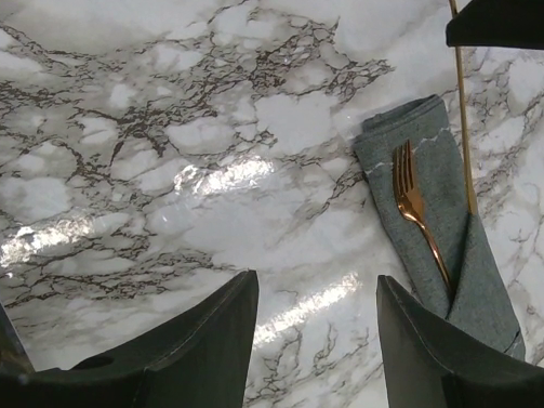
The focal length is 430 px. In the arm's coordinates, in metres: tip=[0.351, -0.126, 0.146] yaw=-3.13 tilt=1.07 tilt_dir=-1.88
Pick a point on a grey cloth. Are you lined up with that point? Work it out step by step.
Grey cloth: pixel (479, 311)
Going straight down, the gripper lands at: (219, 282)
Offset right in the image ≈ 0.203 m
Offset up in the image ≈ -0.024 m
Image right, in the arm's axes = (cos(yaw), sin(yaw)) = (cos(-3.13), sin(-3.13)) = (-1.000, -0.012)
Image up, in the arm's axes = (-sin(yaw), cos(yaw)) = (0.012, -1.000)
Move = offset right · image right + offset up · image up = 0.203 · (-1.000, -0.012) + (-0.024) · (0.012, -1.000) = (-0.203, 0.022) m
Goal = tip + move = (0.351, -0.126) + (-0.203, 0.022) = (0.148, -0.104) m
Length of the move = √((-0.203)² + 0.022²) = 0.204 m
Lined up (within 0.02 m)? 0.204 ≥ 0.02, so no
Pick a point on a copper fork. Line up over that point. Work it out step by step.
Copper fork: pixel (408, 195)
Going straight down, the gripper lands at: (219, 282)
Offset right in the image ≈ 0.133 m
Offset up in the image ≈ 0.063 m
Image right, in the arm's axes = (cos(yaw), sin(yaw)) = (cos(-3.13), sin(-3.13)) = (-1.000, -0.012)
Image up, in the arm's axes = (-sin(yaw), cos(yaw)) = (0.012, -1.000)
Move = offset right · image right + offset up · image up = 0.133 · (-1.000, -0.012) + 0.063 · (0.012, -1.000) = (-0.132, -0.065) m
Goal = tip + move = (0.351, -0.126) + (-0.132, -0.065) = (0.219, -0.191) m
Length of the move = √((-0.132)² + (-0.065)²) = 0.147 m
Already lined up (within 0.02 m)? 0.147 ≥ 0.02, so no
